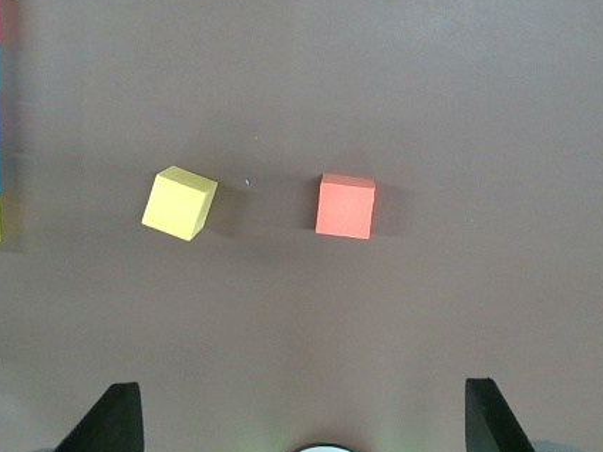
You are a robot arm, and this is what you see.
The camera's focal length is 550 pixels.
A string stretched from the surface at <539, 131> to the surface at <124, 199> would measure 519 millimetres.
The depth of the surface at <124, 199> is 710 millimetres.
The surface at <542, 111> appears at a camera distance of 627 millimetres.
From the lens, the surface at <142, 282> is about 740 millimetres away.
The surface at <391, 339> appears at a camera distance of 726 millimetres.
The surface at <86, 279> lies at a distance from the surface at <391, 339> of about 408 millimetres.
